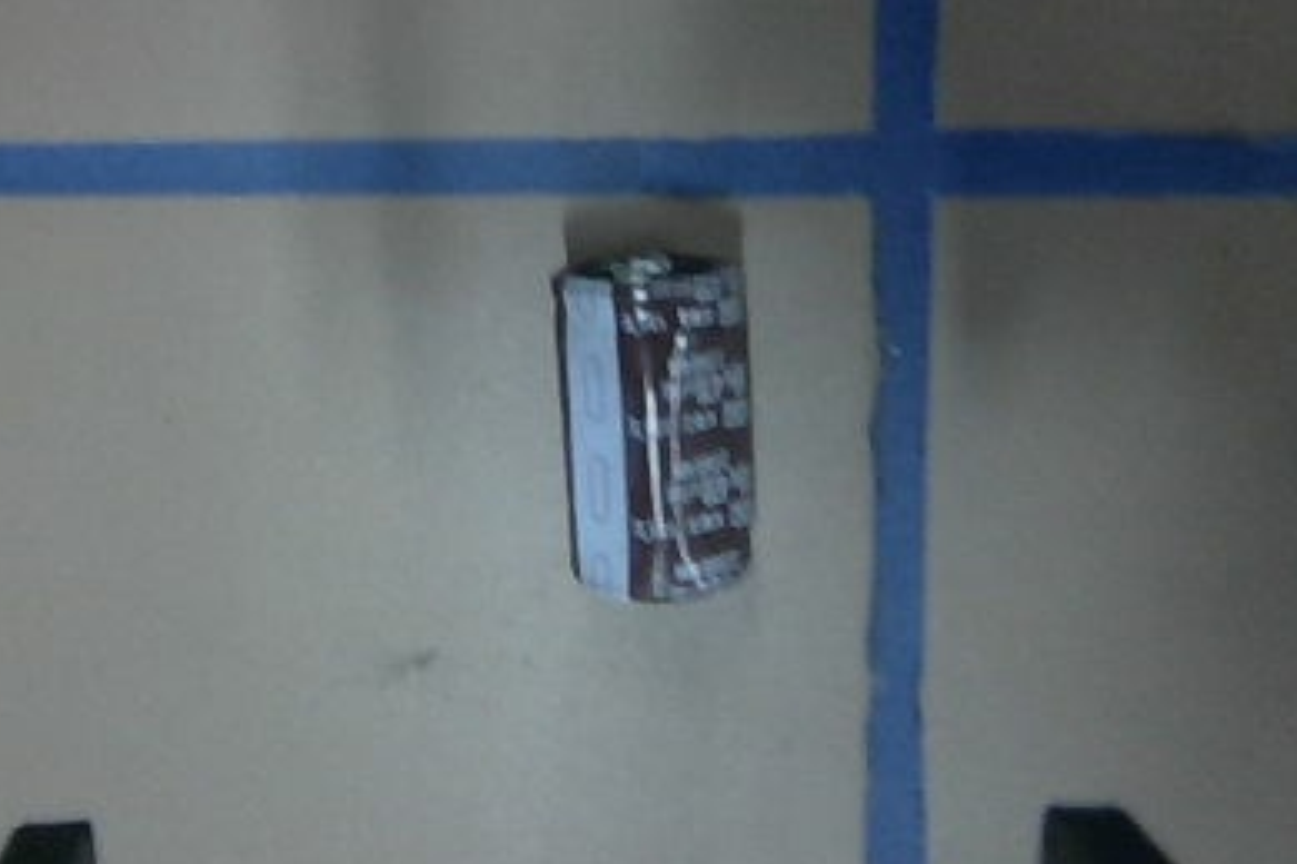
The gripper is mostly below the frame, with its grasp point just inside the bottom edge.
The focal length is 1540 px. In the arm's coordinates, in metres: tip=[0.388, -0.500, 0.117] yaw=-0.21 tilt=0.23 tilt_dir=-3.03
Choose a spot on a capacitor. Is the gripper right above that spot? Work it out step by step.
Capacitor: at (655, 428)
Going straight down, the gripper lands at: (635, 559)
Error right in the picture ≈ 0.003 m
Error up in the picture ≈ 0.021 m
Picture right, in the arm's axes = (cos(yaw), sin(yaw)) = (cos(-0.21), sin(-0.21)) = (0.978, -0.208)
Picture up, in the arm's axes = (-sin(yaw), cos(yaw)) = (0.208, 0.978)
Move = error right · picture right + error up · picture up = 0.003 · (0.978, -0.208) + 0.021 · (0.208, 0.978) = (0.007, 0.020) m
New position = tip + move = (0.388, -0.500) + (0.007, 0.020) = (0.395, -0.480) m
Distance to move = √(0.007² + 0.020²) = 0.021 m
Lined up (within 0.02 m)? 0.021 ≥ 0.02, so no
